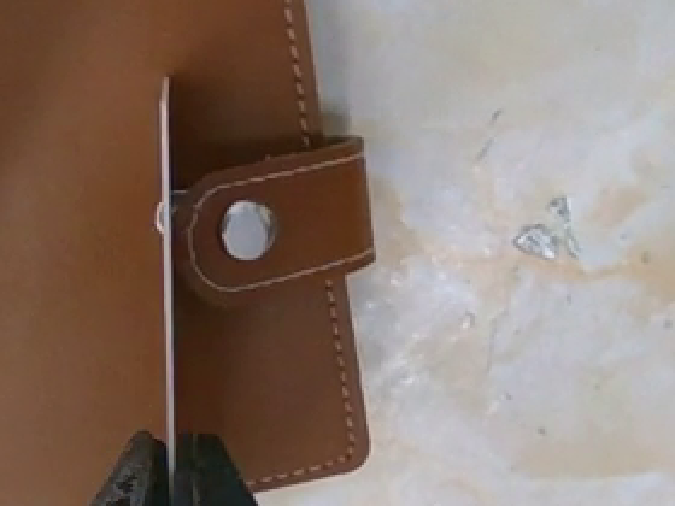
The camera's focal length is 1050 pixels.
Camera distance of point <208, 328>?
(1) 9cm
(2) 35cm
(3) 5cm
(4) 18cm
4
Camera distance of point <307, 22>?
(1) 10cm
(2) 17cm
2
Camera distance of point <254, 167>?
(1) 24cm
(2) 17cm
2
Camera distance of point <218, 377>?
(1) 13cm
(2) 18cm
2
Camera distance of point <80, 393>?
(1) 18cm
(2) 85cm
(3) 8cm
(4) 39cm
1
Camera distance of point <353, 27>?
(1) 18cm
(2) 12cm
1
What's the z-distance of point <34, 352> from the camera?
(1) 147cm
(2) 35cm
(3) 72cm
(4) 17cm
4
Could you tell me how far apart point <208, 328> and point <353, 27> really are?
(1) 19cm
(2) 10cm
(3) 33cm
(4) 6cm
4
